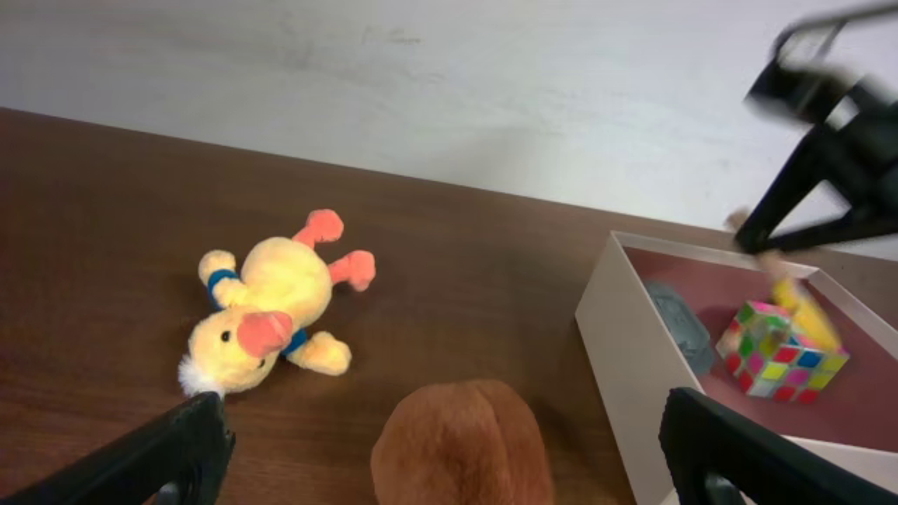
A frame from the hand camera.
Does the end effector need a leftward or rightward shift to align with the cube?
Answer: Confirmed: right.
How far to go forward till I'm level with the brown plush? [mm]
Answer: Approx. 61 mm.
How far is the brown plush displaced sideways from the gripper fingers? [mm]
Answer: Should be 4 mm to the right.
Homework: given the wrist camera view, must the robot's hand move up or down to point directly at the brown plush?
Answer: Looks like down.
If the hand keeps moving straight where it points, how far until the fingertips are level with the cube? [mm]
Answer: Close to 205 mm.
